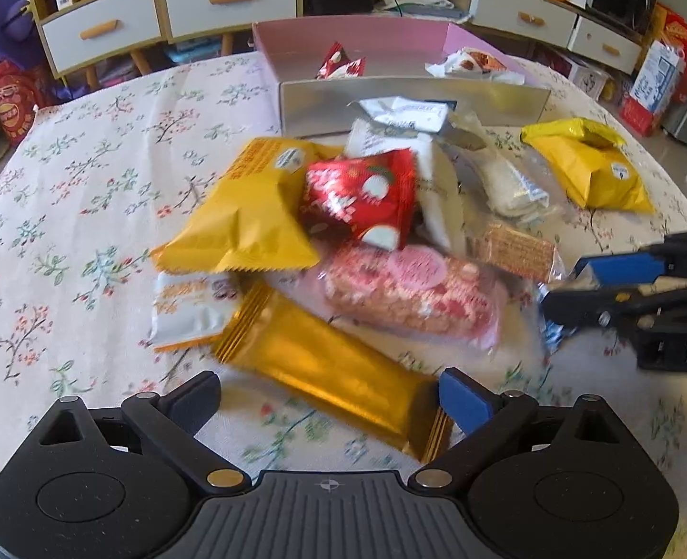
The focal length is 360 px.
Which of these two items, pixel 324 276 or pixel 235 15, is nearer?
pixel 324 276

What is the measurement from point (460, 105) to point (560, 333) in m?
0.198

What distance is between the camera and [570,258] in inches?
7.77

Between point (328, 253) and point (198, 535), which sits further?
point (328, 253)

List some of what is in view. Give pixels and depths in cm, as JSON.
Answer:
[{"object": "white-and-orange sachet", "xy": [187, 313], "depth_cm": 15.4}, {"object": "large yellow pillow bag", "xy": [239, 217], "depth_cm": 15.0}, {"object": "long gold bar", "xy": [330, 365], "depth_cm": 13.8}, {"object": "red packet", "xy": [358, 198], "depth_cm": 15.5}, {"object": "wafer pack", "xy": [513, 251], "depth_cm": 16.1}, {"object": "pink rice-crisp pack", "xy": [411, 294], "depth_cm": 15.0}]

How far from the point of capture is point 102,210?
20.8cm

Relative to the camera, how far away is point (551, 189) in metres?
0.236

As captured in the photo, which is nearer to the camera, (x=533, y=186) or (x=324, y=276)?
(x=324, y=276)

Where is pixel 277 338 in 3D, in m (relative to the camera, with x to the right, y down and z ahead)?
(-0.028, 0.025, 0.146)

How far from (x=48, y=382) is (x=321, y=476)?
17.5 centimetres

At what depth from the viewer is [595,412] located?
0.249 feet

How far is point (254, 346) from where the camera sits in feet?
0.478

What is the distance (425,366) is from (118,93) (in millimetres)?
418

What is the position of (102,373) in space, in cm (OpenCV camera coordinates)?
(-12.2, 4.7, 14.5)

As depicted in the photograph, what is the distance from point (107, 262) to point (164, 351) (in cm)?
7.8

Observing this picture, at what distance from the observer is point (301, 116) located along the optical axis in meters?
0.232

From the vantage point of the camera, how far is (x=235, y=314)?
154 mm

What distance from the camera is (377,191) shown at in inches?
6.04
